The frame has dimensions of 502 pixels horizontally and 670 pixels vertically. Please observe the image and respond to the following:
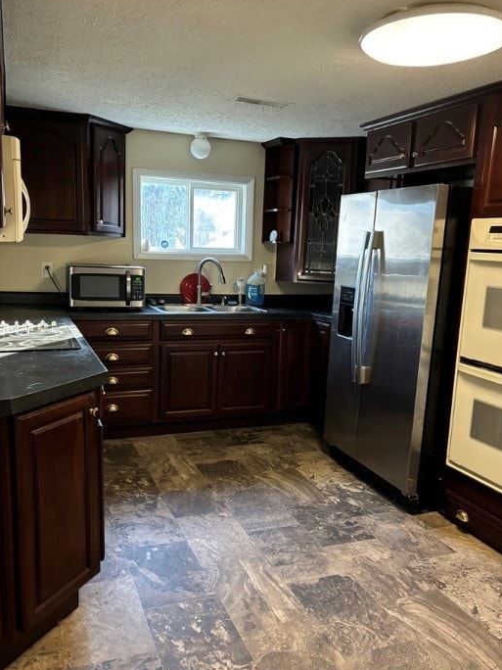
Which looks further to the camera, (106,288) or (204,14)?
(106,288)

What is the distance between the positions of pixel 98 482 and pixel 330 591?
1.04 metres

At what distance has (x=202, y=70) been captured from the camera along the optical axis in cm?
261

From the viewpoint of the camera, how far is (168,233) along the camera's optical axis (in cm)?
445

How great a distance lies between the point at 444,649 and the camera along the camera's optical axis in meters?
1.91

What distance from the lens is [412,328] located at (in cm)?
285

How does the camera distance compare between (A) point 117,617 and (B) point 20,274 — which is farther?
(B) point 20,274

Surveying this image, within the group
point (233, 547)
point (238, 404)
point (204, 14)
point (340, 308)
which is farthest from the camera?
point (238, 404)

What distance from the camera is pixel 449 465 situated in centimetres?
283

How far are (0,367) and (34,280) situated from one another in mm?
2255

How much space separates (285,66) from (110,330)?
2.01 metres

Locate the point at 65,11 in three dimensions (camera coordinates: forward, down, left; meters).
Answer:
(2.01, -1.17, 0.67)

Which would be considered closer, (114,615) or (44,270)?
(114,615)

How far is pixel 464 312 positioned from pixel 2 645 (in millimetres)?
2356

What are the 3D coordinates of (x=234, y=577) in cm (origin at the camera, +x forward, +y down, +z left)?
(229, 102, 7)

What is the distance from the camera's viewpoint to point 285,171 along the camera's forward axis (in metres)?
4.34

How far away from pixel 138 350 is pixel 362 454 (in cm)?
165

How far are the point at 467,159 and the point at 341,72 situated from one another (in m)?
0.76

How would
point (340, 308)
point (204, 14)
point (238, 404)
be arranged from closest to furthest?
point (204, 14) < point (340, 308) < point (238, 404)

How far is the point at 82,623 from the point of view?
6.46 feet

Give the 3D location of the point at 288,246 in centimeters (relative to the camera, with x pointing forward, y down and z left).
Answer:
(448, -72, -30)

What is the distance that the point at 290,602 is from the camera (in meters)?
2.14

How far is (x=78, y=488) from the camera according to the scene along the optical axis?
75.3 inches
